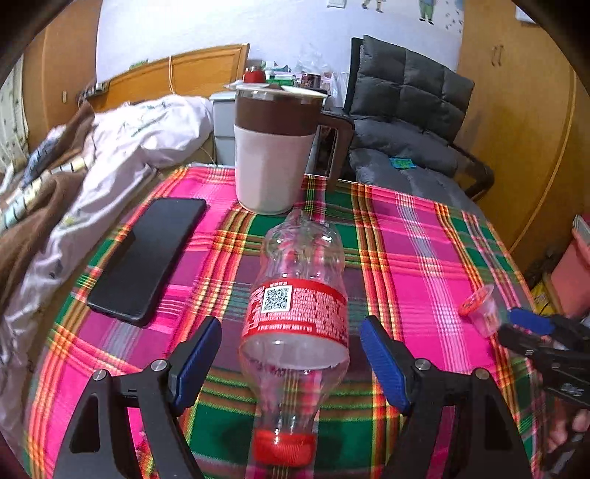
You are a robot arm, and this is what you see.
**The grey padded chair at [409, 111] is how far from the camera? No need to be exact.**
21 inches, roughly.

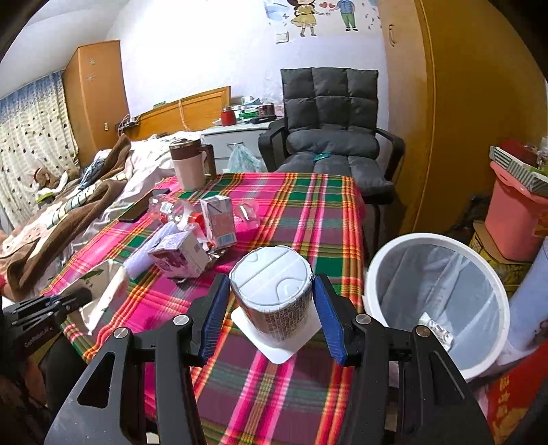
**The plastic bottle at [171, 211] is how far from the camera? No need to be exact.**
14 inches, roughly.

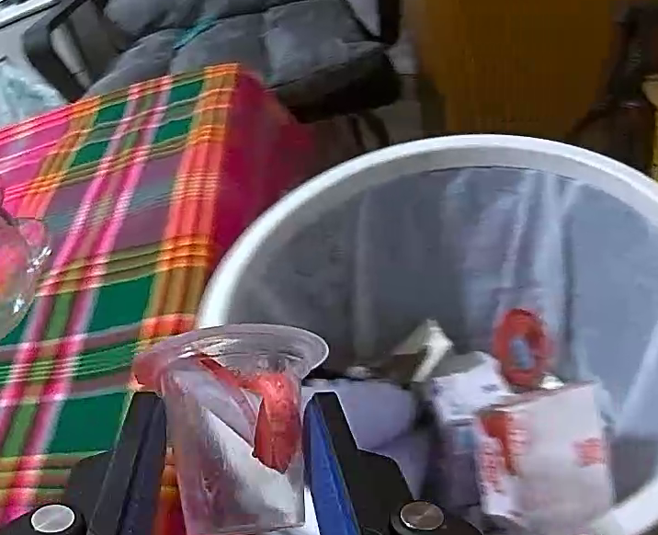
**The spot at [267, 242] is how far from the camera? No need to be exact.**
11 inches, roughly.

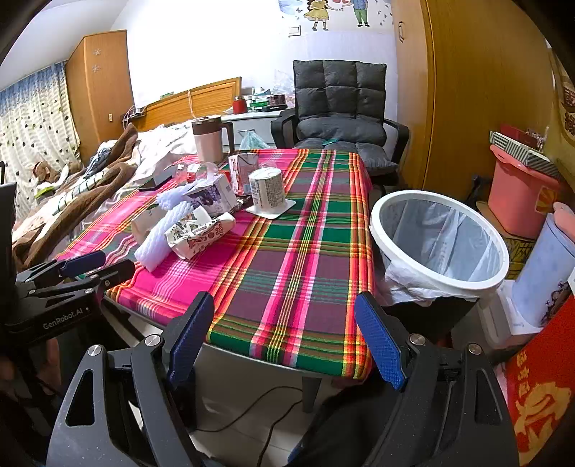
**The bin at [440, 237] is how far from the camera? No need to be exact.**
14 inches, roughly.

